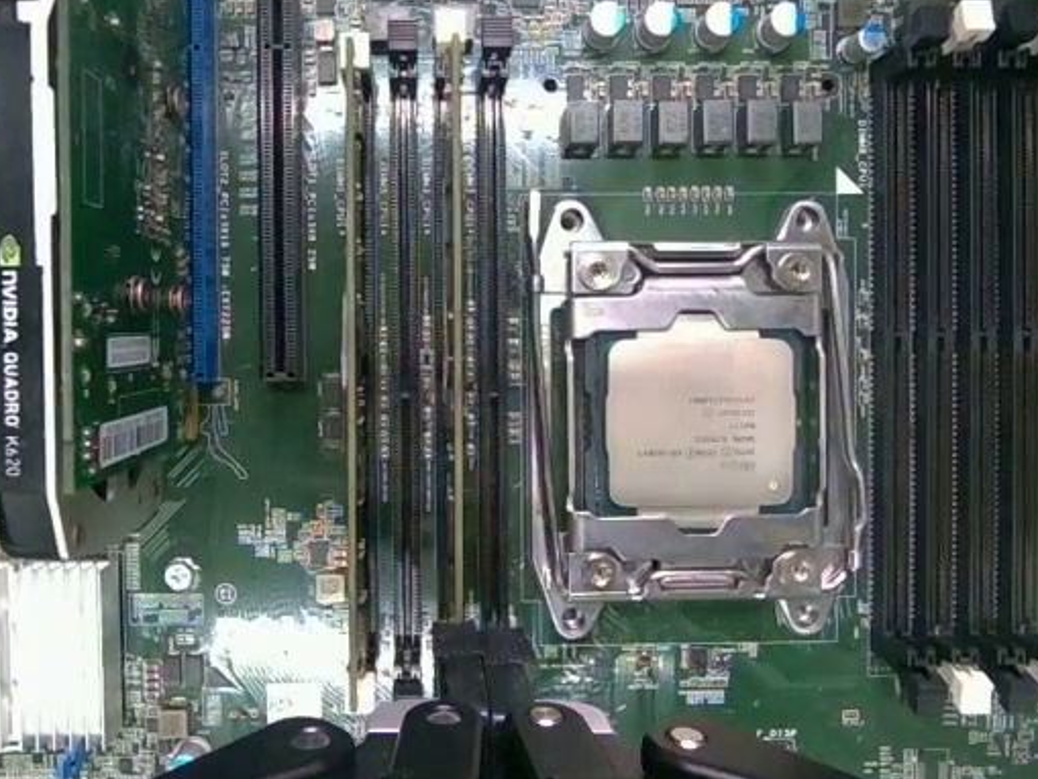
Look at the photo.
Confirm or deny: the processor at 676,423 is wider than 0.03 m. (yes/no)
Yes
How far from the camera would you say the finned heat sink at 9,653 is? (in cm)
18.1 cm
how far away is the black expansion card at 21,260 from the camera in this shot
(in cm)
12.1 cm
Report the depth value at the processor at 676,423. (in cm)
18.4 cm
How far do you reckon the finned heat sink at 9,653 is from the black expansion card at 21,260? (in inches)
4.2 in
